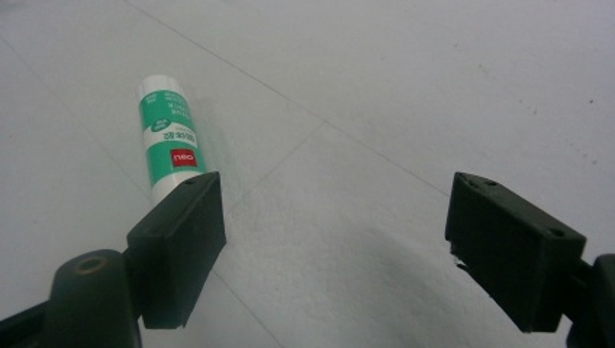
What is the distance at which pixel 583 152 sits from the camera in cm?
14.9

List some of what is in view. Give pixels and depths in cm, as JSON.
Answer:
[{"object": "glue stick", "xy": [166, 138], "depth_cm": 14.4}]

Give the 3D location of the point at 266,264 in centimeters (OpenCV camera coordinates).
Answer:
(-1.7, 3.9, 13.4)

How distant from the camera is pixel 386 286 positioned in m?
0.125

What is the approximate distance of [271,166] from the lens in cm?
16.1

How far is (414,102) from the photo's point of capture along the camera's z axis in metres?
0.175

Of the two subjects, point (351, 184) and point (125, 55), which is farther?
point (125, 55)

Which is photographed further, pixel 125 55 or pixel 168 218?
pixel 125 55

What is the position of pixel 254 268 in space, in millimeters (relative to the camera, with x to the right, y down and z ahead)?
(-22, 41, 134)

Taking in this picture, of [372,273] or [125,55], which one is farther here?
[125,55]

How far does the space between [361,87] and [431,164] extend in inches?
2.46

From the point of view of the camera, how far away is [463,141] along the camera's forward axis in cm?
15.9

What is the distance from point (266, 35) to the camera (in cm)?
22.1

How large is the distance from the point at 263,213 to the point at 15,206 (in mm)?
133

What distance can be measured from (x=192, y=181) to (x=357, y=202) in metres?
0.081

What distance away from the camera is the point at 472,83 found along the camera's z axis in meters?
0.179

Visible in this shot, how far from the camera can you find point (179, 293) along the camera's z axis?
67 millimetres

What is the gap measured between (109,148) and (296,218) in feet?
0.389
